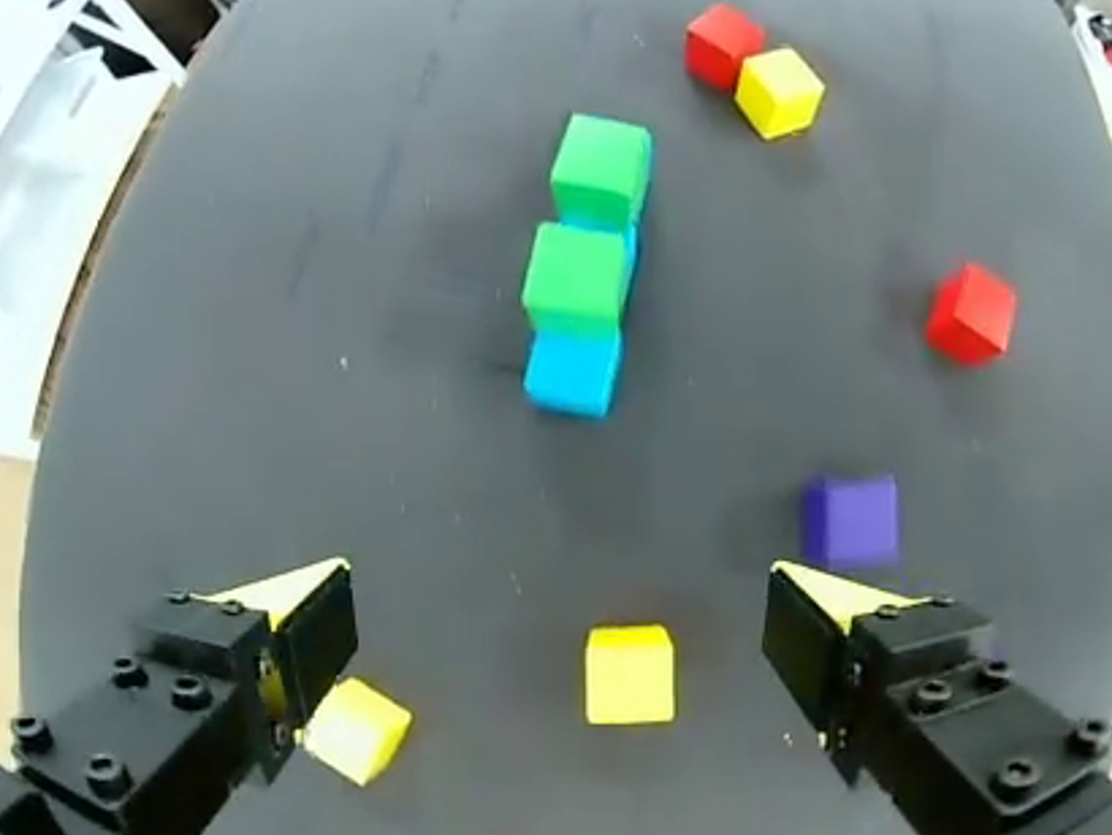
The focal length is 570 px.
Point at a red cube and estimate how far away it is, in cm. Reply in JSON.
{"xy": [722, 36], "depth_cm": 24.3}
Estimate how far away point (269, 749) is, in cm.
6.6
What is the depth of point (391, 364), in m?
0.25
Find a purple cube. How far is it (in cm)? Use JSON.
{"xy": [847, 513], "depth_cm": 18.2}
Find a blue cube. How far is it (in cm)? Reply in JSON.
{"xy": [570, 370], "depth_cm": 20.7}
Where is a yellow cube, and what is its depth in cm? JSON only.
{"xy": [630, 660], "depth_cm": 17.8}
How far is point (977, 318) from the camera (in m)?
0.19
